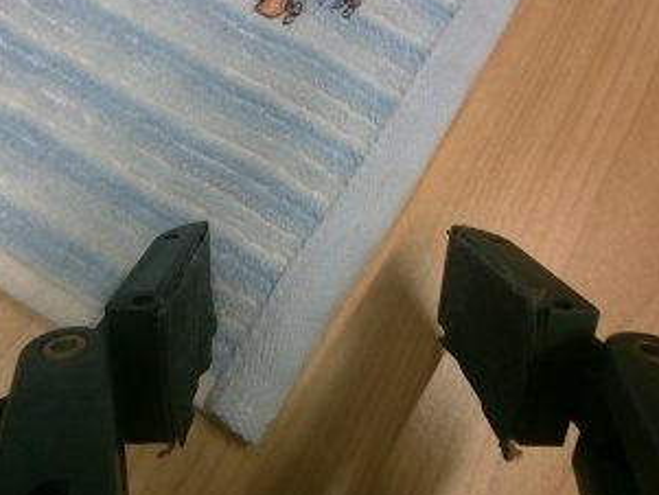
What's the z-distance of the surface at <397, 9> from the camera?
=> Approximately 15.6 centimeters
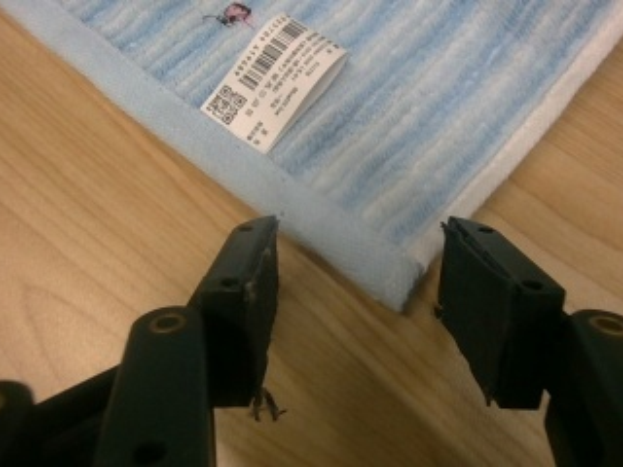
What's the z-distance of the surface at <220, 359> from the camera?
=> Approximately 7.1 centimeters
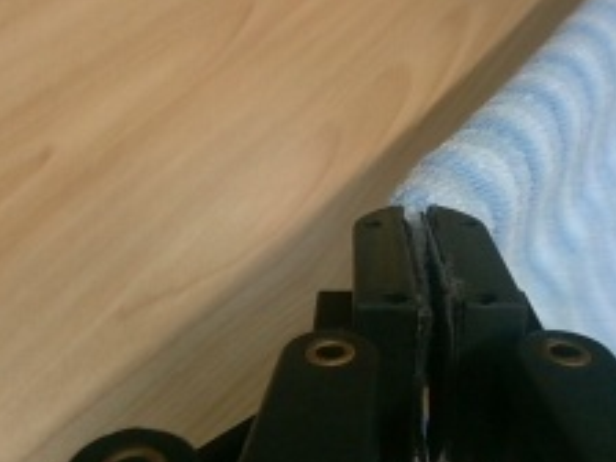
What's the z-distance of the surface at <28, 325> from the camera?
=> Approximately 17.4 centimeters
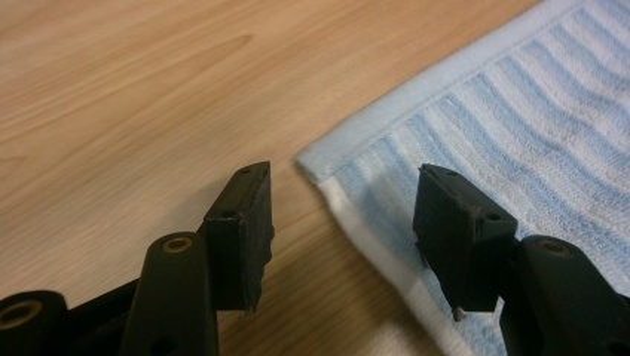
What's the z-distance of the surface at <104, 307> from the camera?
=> Approximately 6.0 centimeters
